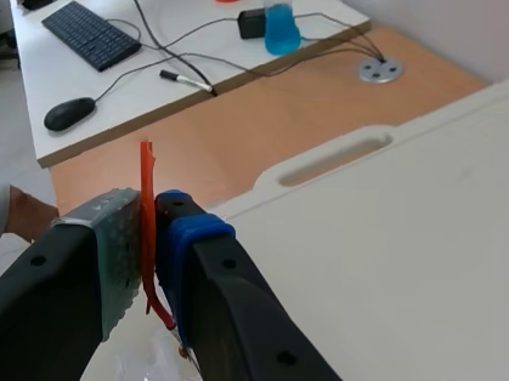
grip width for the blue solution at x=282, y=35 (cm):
6
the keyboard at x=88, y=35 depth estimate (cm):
114
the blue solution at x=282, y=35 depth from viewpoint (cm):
90
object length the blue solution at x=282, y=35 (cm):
9
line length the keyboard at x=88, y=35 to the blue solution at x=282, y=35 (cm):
50
